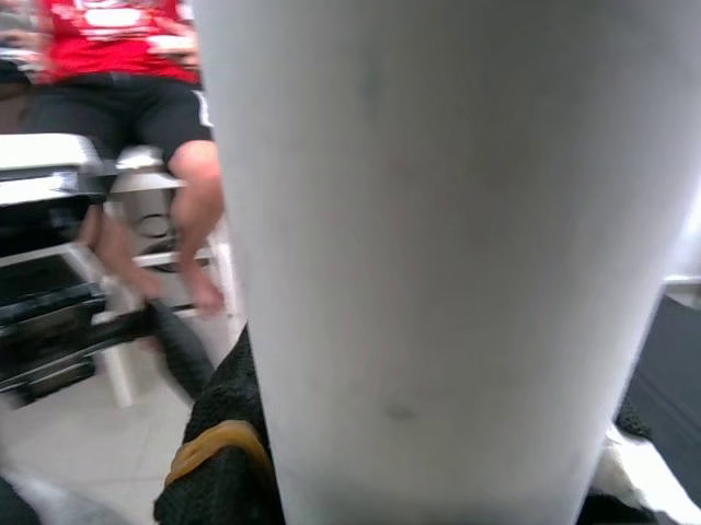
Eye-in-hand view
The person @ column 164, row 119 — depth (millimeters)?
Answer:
935 millimeters or so.
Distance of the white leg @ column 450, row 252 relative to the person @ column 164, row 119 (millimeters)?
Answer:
Straight line: 1016 millimeters.
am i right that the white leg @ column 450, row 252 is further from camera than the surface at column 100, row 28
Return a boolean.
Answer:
False
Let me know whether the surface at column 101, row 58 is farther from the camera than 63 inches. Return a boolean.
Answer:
False
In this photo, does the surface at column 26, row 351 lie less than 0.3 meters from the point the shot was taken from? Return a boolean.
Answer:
True
